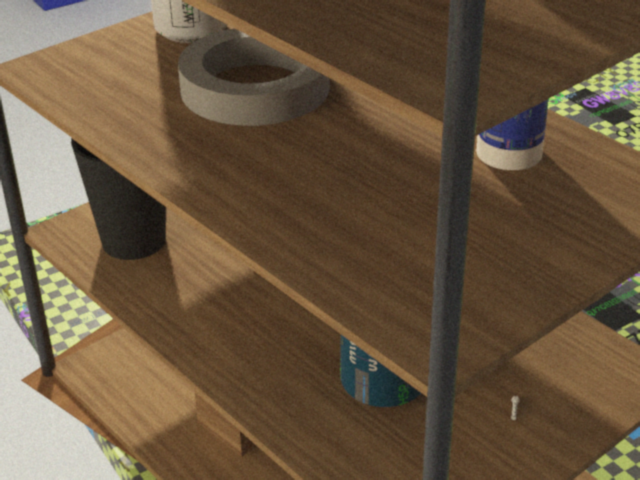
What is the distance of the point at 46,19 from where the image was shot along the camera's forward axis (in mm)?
3255

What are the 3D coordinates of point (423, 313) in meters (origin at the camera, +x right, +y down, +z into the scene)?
(0.057, 0.041, 0.620)

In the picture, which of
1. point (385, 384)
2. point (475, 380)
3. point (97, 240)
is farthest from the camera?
point (97, 240)

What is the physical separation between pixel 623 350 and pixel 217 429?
1.153ft

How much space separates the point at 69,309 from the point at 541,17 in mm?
696

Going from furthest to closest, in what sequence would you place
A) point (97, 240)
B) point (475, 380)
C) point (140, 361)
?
point (140, 361) > point (97, 240) > point (475, 380)

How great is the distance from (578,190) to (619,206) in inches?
1.14

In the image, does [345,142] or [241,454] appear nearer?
[345,142]

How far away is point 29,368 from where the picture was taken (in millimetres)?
2040

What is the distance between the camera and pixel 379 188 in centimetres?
72.2

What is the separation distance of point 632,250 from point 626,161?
10.1 centimetres

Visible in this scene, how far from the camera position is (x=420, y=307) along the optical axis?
624 millimetres

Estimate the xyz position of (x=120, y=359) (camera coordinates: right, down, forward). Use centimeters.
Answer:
(-18.8, 11.3, 105.5)

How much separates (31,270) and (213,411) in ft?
0.66

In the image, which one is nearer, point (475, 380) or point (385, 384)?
point (475, 380)

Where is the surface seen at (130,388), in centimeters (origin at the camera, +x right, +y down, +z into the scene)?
(-17.3, 13.6, 102.3)

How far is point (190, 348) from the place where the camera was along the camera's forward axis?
833 millimetres

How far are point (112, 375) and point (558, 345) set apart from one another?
16.79 inches

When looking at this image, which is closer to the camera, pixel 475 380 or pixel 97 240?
pixel 475 380

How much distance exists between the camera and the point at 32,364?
204.9 centimetres

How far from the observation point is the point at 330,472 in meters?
0.73

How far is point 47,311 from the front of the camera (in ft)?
3.70

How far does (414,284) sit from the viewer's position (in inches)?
25.23
